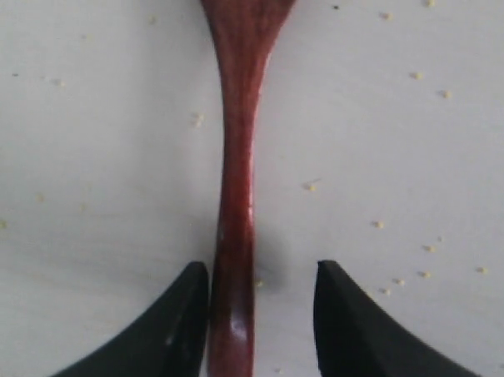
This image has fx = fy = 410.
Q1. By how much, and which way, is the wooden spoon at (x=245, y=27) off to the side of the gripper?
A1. 4 millimetres to the left

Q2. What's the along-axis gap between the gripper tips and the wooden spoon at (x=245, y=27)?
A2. 8 millimetres

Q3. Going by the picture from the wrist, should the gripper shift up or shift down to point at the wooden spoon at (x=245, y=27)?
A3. Up

